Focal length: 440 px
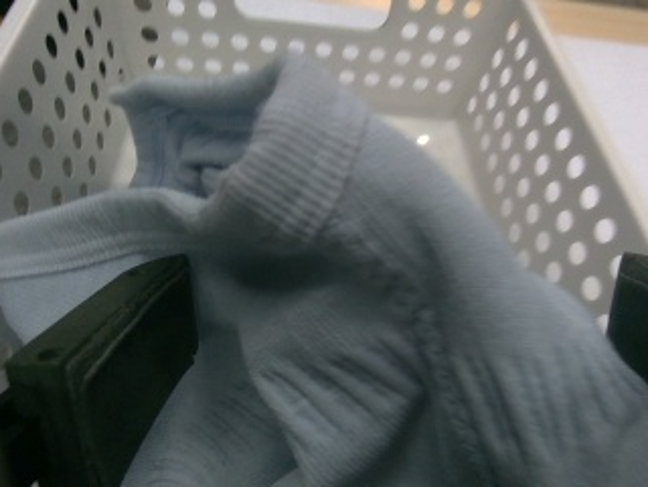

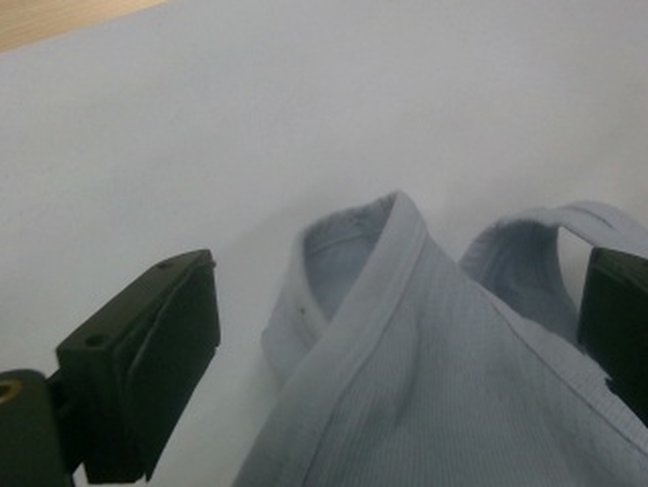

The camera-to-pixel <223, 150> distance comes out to 22.0 centimetres.
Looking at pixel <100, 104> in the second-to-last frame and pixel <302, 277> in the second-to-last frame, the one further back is pixel <100, 104> in the second-to-last frame.
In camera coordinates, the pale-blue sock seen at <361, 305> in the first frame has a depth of 7.4 centimetres.
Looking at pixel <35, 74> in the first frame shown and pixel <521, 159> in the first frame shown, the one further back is pixel <521, 159> in the first frame shown.
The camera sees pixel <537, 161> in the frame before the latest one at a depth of 18.9 centimetres.
